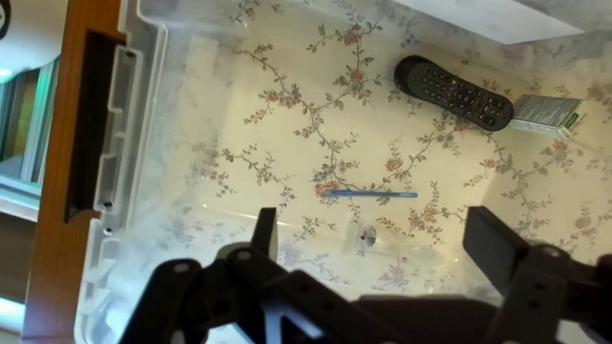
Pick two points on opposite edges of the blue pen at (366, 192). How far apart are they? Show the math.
Actual span ≈ 15.0 cm
Endpoints: (324, 192), (417, 194)
Span in the image = √((417 − 324)² + (194 − 192)²) = 93 px
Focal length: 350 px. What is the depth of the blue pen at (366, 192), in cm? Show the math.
Distance = focal length × actual span ÷ span in the image = 350 × 15.0 ÷ 93 = 56.5 cm
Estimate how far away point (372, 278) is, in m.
0.596
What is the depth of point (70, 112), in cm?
36.6
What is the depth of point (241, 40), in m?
0.464
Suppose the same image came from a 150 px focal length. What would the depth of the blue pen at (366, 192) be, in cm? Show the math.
Distance = focal length × actual span ÷ span in the image = 150 × 15.0 ÷ 93 = 24.2 cm
